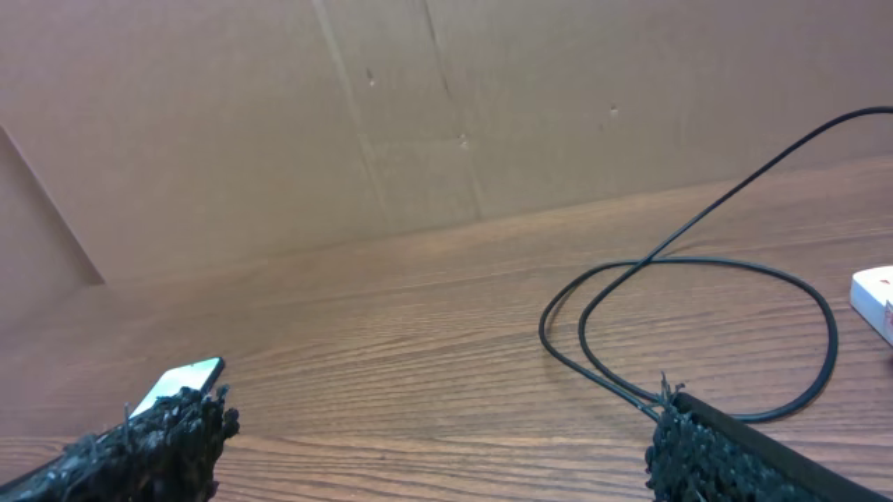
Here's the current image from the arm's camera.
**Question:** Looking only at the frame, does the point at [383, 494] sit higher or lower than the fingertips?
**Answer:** Lower.

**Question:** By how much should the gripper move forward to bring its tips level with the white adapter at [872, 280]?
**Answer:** Roughly 19cm.

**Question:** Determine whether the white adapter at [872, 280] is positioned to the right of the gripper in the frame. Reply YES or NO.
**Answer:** YES.

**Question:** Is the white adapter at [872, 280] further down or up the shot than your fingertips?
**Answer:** Up.

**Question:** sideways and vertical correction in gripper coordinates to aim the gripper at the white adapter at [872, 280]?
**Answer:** 28cm right; 7cm down.

